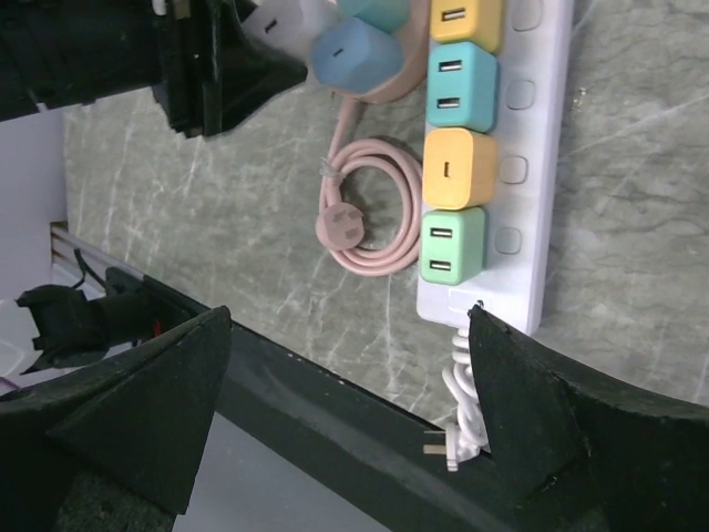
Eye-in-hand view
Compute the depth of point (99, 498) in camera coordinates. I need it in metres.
around 0.08m
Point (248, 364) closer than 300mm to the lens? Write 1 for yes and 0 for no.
0
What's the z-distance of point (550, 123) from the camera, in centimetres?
around 24cm
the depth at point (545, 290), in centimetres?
around 28cm
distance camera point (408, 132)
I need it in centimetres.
around 32cm
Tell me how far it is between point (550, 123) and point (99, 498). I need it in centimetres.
around 25cm
